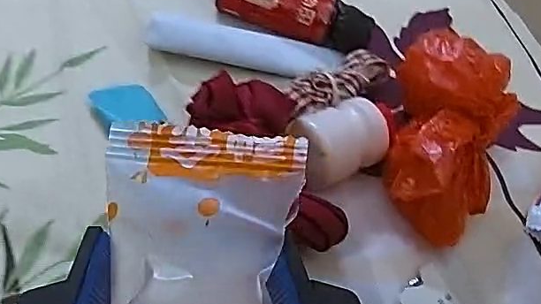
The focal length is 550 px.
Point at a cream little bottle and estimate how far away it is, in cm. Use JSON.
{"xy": [345, 139], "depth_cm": 17.9}
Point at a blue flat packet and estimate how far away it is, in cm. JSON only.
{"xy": [124, 105], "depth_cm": 19.9}
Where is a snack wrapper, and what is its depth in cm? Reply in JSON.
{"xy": [201, 274], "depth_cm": 11.1}
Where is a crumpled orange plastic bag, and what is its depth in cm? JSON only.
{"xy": [446, 149], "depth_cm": 16.5}
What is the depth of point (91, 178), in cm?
17.9
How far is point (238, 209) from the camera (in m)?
0.115
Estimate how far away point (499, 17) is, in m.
0.281
